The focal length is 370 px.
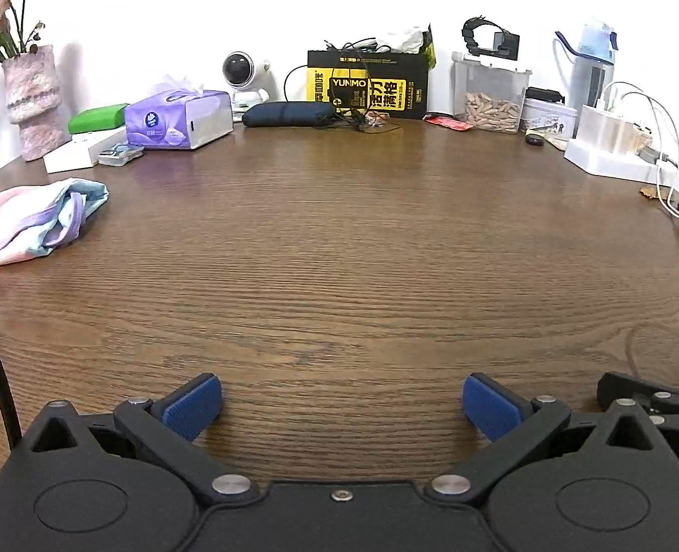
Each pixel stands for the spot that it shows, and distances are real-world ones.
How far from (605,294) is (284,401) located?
20.8 cm

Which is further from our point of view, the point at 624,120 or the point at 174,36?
the point at 174,36

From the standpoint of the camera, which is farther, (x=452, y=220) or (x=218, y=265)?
(x=452, y=220)

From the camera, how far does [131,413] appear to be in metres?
0.080

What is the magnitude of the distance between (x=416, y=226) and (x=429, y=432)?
0.163m

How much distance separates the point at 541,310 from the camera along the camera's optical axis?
194mm

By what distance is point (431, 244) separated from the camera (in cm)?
24.8

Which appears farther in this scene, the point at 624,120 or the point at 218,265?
the point at 624,120

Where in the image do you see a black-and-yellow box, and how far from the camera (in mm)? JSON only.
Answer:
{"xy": [368, 86], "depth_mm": 523}

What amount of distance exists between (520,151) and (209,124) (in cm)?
40.8

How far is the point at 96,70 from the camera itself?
0.572 meters

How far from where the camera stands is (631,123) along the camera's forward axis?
1.207 ft

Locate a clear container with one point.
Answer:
(491,94)

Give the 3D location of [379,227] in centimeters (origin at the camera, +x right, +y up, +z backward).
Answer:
(2.8, 3.4, -26.5)

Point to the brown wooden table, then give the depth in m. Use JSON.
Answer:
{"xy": [333, 256], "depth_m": 0.235}

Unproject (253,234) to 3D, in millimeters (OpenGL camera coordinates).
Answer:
(-59, 28, -258)

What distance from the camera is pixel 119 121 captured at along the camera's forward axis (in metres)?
0.510

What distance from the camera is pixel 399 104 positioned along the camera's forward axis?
54.1 centimetres

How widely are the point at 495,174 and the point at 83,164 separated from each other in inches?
20.51

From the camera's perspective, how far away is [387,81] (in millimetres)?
517

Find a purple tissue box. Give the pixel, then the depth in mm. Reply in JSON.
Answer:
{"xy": [178, 119], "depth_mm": 408}
